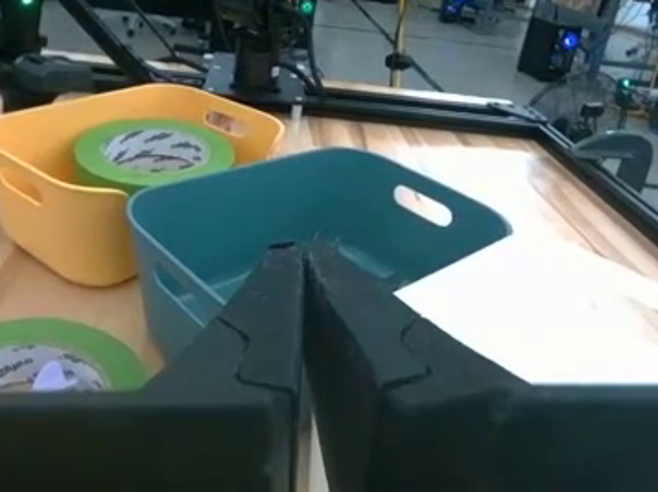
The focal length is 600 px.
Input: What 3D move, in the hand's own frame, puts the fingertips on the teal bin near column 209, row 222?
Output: 3.5 cm left / 10.7 cm down / 23.6 cm forward
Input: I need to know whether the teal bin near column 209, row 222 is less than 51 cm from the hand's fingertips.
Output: Yep
